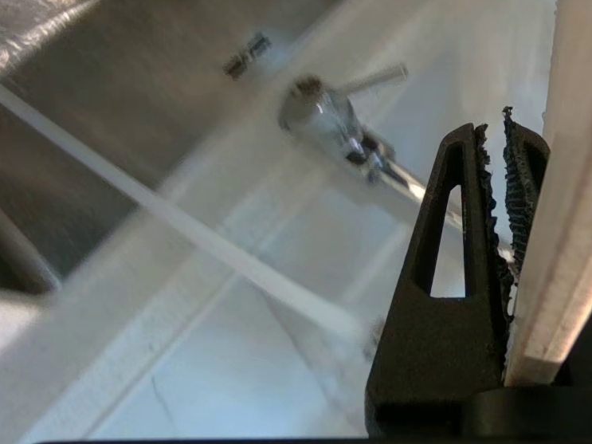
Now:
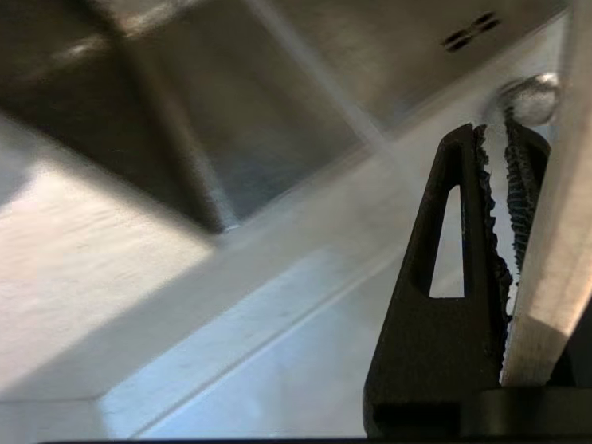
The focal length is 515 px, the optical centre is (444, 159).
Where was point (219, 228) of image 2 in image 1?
[43, 289]
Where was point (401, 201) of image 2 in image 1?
[235, 218]
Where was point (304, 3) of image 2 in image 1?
[89, 68]
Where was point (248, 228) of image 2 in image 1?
[74, 282]
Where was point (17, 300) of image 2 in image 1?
out of view
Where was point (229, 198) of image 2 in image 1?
[48, 261]
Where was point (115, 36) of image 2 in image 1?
out of view
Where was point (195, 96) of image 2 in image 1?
[0, 178]
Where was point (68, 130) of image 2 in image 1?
out of view
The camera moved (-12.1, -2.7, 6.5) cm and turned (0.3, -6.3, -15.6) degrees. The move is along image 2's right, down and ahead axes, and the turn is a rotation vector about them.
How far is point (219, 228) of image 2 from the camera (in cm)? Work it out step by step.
In image 1: (43, 289)
Lens distortion: small
Without the rotation = (43, 289) rotated by (-0.3, 6.3, 15.6) degrees = (108, 185)
Disparity in x = 108 - 219 = -111 px
Pixels from centre = 108 - 444 = -336 px
Depth = (focal length × move right - pixels from centre × move ahead) / disparity = (515 × (-12.1) - (-336) × 6.5) / (-111) = (-6231.5 - (-2184)) / (-111) = -4047.5 / (-111) = 36.5 cm
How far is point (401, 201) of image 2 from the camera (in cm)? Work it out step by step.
In image 1: (235, 218)
Lens distortion: small
Without the rotation = (235, 218) rotated by (-0.3, 6.3, 15.6) degrees = (290, 170)
Disparity in x = 290 - 401 = -111 px
Pixels from centre = 290 - 444 = -154 px
Depth = (focal length × move right - pixels from centre × move ahead) / disparity = (515 × (-12.1) - (-154) × 6.5) / (-111) = (-6231.5 - (-1001)) / (-111) = -5230.5 / (-111) = 47.1 cm
